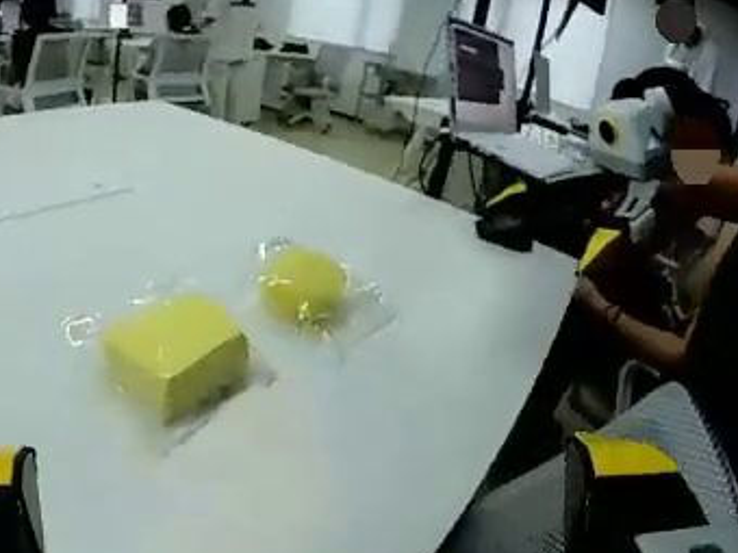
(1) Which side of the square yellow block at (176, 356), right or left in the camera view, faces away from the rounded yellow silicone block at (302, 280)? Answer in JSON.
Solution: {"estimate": "left"}
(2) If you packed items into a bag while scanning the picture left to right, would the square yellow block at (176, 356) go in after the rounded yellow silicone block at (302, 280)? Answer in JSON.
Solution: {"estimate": "no"}
